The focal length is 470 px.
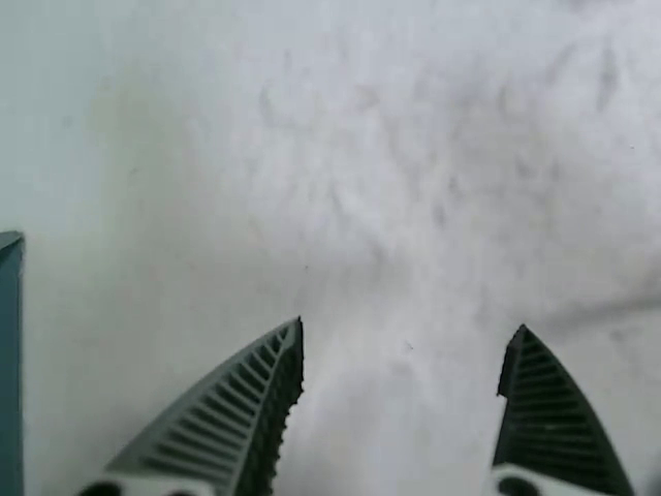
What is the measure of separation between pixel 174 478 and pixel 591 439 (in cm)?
7.0

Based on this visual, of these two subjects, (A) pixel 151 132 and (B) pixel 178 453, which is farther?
(A) pixel 151 132

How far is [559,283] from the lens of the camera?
0.169 m

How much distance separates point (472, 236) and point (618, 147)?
0.061 meters

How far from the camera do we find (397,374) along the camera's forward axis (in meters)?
0.175

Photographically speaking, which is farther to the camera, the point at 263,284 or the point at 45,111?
the point at 45,111

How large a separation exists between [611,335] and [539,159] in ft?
0.222

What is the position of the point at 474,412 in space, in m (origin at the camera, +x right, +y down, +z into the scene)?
(0.051, 0.059, 0.168)

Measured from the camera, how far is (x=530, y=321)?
0.554 feet

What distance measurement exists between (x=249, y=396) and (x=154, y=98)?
158 mm

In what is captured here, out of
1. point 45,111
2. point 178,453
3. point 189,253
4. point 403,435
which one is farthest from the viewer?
point 45,111

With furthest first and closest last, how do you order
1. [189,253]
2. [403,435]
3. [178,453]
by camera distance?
1. [189,253]
2. [403,435]
3. [178,453]

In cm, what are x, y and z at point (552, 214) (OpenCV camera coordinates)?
(8.1, -1.2, 17.2)

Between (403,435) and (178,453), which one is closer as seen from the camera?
(178,453)

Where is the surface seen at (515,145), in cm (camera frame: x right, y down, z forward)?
(7.0, -3.9, 17.7)

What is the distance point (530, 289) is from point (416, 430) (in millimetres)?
66

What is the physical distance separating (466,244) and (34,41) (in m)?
0.220

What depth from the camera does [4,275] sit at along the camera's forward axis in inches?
7.76

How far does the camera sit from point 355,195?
0.609 feet

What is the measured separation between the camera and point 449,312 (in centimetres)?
17.4

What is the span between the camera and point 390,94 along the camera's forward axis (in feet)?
0.617

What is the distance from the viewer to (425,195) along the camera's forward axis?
181 mm

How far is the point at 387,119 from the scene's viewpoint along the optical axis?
0.614 feet
